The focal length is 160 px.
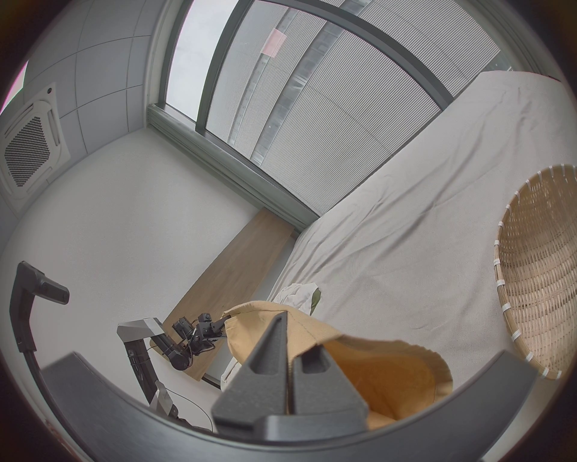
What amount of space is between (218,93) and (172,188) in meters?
1.020

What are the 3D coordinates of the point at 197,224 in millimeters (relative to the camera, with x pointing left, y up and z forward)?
(788, 63, 1231)

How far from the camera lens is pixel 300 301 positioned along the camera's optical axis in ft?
2.026

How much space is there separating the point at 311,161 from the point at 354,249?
2.999 feet

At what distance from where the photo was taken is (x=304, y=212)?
1452mm

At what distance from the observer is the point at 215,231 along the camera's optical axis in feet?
4.211

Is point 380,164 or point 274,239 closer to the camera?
point 380,164

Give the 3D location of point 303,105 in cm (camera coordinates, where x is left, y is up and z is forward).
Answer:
(-11.4, 92.3, 95.1)

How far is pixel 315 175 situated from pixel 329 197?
0.759ft

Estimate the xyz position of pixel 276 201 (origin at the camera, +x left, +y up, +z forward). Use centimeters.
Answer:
(10.8, 28.3, 145.1)

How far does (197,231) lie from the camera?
1206mm

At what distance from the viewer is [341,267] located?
1.904 feet

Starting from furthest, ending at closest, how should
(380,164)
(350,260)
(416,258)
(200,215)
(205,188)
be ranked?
(205,188)
(200,215)
(380,164)
(350,260)
(416,258)

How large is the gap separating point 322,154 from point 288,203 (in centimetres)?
52.5

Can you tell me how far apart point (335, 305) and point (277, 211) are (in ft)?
3.914

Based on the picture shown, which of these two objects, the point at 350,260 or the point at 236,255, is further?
the point at 236,255

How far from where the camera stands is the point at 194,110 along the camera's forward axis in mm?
1312

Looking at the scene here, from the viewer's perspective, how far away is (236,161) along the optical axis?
1355 millimetres

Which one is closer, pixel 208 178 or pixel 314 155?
pixel 314 155

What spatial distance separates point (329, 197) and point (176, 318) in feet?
4.906

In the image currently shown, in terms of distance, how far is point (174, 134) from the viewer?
4.308ft

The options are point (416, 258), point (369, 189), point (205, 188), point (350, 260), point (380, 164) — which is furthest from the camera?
point (205, 188)

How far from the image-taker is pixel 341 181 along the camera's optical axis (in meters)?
1.204
